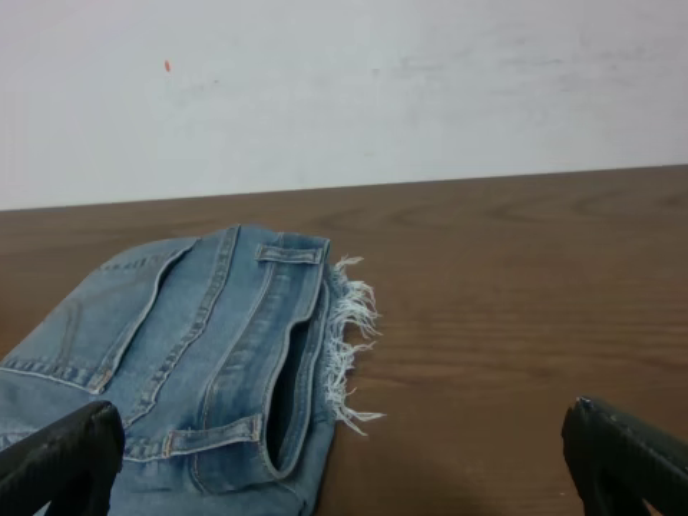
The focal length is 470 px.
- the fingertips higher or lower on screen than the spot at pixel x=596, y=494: higher
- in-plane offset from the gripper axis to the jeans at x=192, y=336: left 0.09 metres, down 0.10 metres
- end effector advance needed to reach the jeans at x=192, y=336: 0.17 metres
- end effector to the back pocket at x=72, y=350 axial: 0.17 metres
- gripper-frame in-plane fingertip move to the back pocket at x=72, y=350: left 0.17 metres, down 0.11 metres
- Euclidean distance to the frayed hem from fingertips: 0.25 metres
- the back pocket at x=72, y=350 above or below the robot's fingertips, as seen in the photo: above
